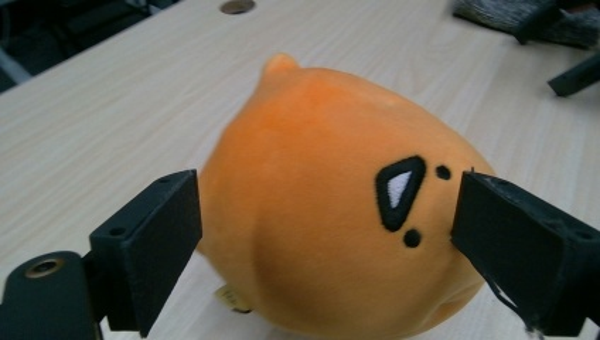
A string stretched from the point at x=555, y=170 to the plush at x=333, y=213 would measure 8.9 inches.
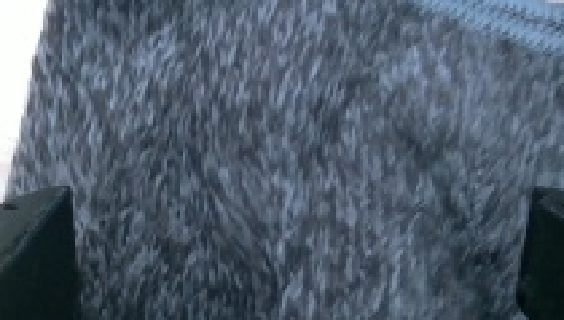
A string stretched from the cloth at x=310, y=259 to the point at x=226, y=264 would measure 0.5 inches.
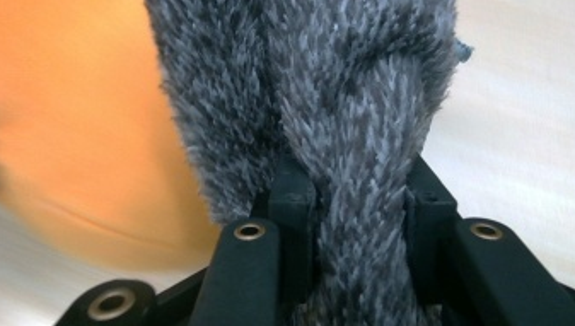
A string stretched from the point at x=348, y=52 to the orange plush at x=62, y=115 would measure 8.1 inches.
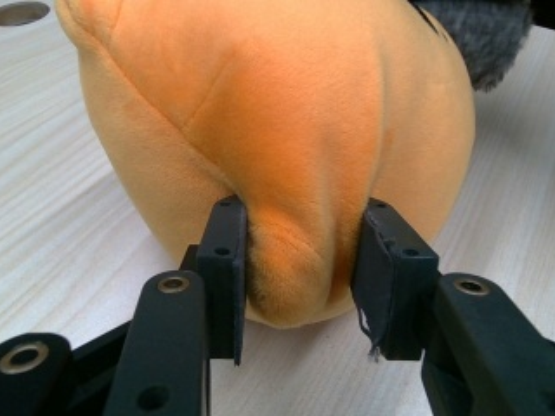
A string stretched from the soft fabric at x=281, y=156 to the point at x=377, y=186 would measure 1.3 inches.
